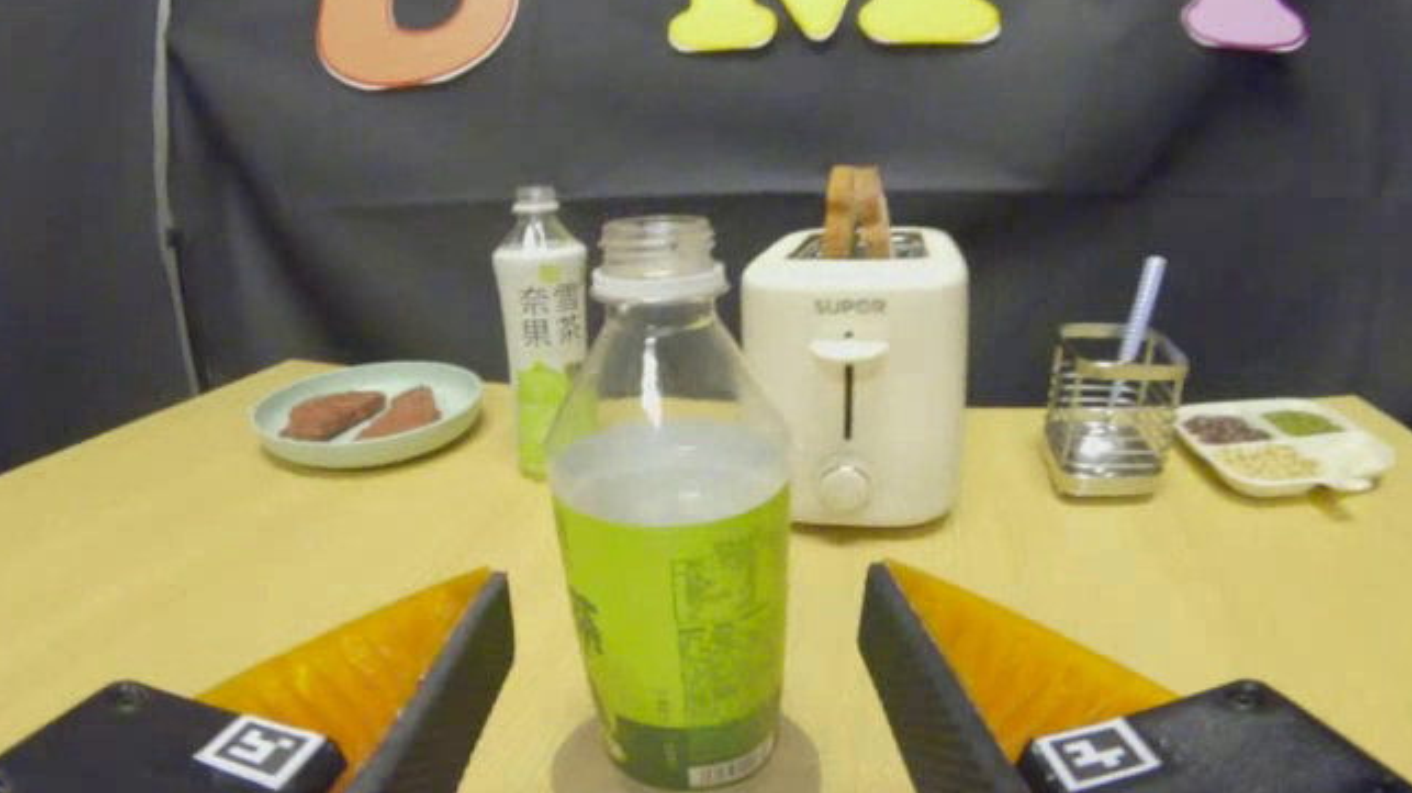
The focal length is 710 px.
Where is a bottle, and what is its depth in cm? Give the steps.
Location: (664, 431)
Edges: (556, 510), (789, 510)
Size in pixels = 789 - 556 = 233 px
True size ≈ 5.7 cm
Distance from the camera = focal length · true size / size in pixels = 710 · 5.7 / 233 = 17.4 cm
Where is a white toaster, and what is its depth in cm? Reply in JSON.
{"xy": [859, 321], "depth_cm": 36.7}
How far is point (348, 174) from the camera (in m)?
0.755
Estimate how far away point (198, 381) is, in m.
0.871
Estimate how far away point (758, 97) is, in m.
0.675
